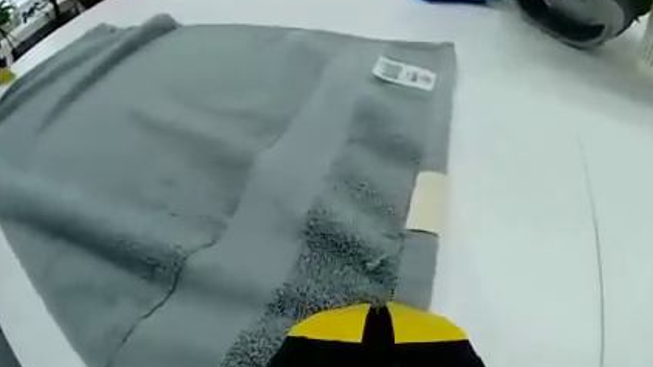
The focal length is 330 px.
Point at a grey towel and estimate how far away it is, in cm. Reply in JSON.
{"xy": [197, 189], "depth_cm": 15.1}
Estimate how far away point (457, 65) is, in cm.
26.3
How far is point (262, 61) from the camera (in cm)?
24.8
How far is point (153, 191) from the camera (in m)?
0.15
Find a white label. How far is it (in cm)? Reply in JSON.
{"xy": [396, 73], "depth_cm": 23.7}
